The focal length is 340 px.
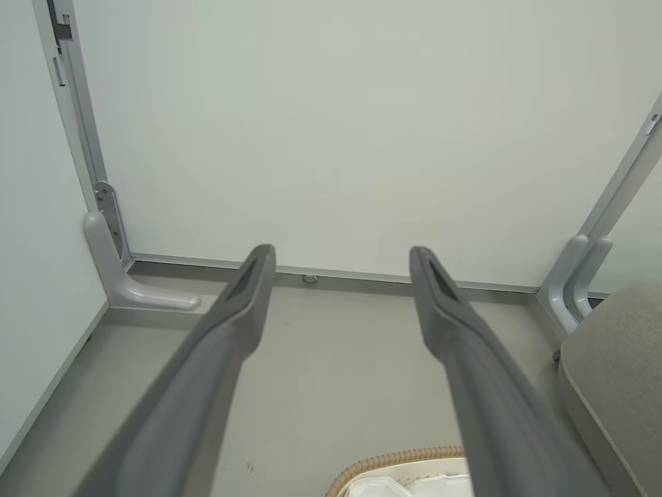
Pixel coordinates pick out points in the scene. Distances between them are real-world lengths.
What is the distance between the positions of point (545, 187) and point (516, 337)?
0.355 metres

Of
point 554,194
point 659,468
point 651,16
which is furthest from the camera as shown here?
point 554,194

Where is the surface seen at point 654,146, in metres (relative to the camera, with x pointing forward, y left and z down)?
(0.641, -0.644, -0.204)

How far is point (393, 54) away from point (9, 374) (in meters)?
0.701

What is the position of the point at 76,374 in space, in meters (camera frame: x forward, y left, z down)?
(0.582, 0.460, 0.228)

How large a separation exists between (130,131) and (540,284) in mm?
962

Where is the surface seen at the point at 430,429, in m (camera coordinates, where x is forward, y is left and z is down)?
(0.584, -0.180, 0.326)

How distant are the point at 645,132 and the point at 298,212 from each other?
69.5 cm

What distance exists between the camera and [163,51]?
0.528 meters

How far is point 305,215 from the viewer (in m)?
0.701

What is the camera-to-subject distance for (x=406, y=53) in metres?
0.541

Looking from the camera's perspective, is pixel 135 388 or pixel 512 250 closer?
pixel 135 388

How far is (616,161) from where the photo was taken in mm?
655

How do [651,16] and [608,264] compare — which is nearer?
[651,16]

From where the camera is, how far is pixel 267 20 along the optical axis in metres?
0.510

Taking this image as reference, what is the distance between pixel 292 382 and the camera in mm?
631

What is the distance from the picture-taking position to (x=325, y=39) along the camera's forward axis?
527 mm

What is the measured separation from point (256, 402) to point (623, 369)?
58.7cm

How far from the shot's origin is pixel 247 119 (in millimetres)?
592

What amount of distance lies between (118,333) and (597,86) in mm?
1016

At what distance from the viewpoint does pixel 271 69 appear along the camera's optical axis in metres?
0.549

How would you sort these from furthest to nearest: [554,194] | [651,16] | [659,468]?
[554,194] → [651,16] → [659,468]

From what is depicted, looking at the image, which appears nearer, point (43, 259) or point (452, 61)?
point (43, 259)
